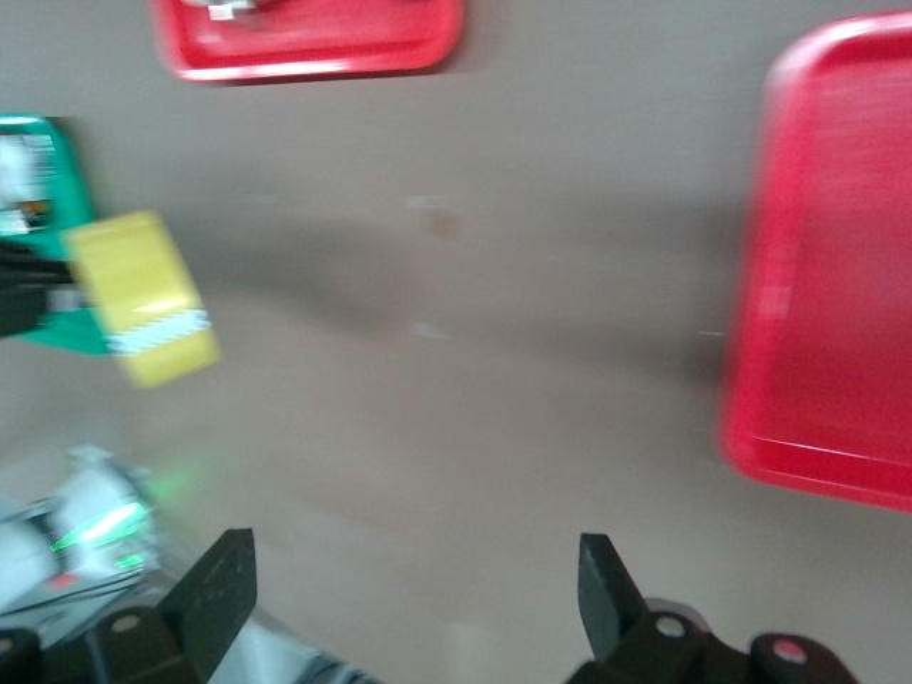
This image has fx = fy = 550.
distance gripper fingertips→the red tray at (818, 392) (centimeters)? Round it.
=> Around 40 cm
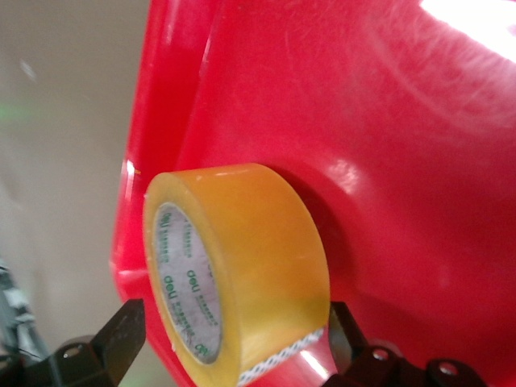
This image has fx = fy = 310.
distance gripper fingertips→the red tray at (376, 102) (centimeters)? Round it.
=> Around 12 cm
